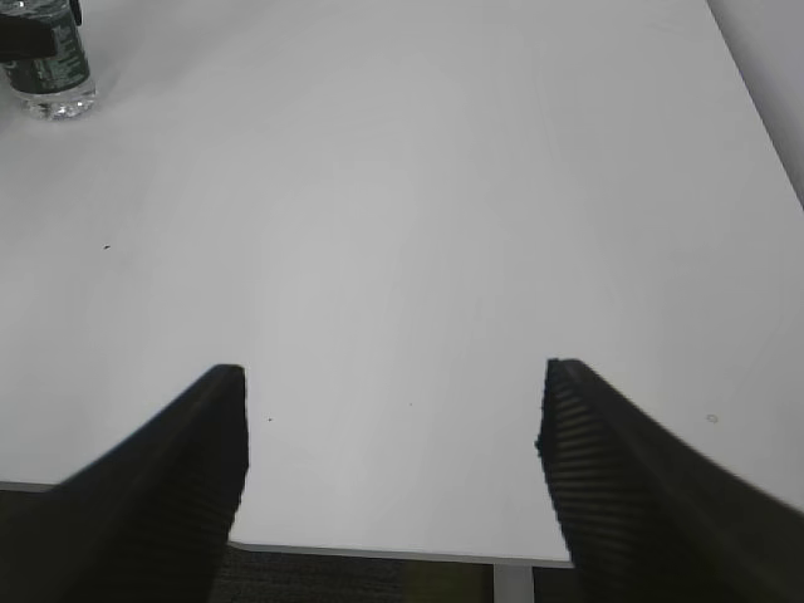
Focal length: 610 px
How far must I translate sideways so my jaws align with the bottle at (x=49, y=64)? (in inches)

Roughly 9.6 inches to the left.

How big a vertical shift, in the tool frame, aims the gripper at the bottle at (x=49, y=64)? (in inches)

Moving 1.1 inches up aligns it.

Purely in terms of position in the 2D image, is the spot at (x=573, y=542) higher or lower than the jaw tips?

The spot at (x=573, y=542) is lower in the 2D image.

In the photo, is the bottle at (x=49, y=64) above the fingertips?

Yes.

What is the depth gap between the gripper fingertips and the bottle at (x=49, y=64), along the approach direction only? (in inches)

Close to 14.8 inches.

